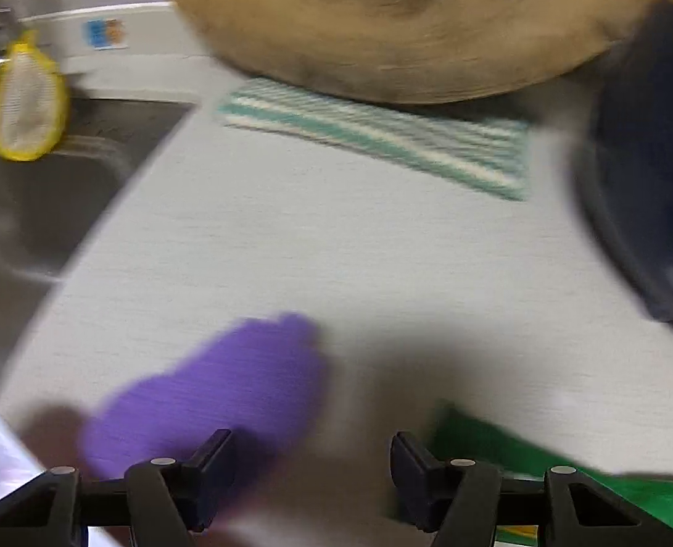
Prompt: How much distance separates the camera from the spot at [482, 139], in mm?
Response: 333 mm.

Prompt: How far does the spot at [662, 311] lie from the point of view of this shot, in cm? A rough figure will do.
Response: 22 cm.

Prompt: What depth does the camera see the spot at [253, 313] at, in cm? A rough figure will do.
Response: 24 cm.

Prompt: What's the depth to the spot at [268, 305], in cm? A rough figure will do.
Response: 24 cm.

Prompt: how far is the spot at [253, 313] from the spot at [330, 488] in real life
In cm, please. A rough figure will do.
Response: 10 cm.

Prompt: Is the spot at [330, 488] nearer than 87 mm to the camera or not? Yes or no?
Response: No.

